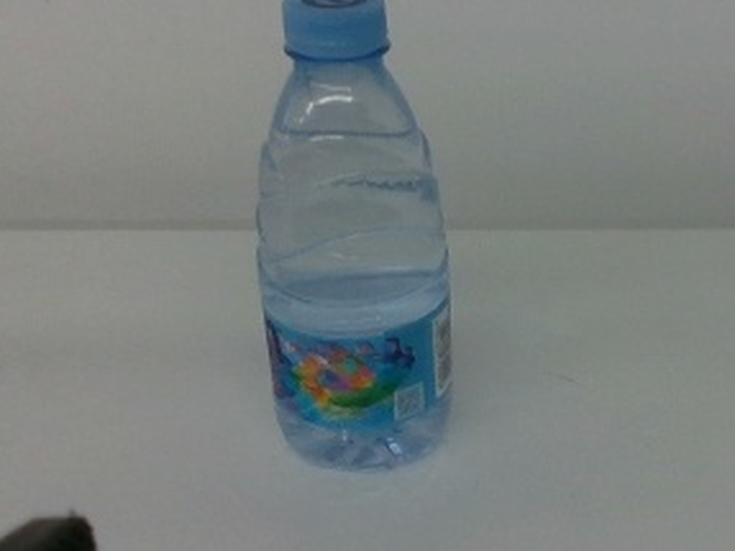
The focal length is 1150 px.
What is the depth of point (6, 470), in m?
0.42
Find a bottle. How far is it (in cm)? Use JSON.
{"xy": [349, 213], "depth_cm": 36.2}
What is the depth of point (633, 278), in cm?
56.4
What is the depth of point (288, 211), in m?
0.36
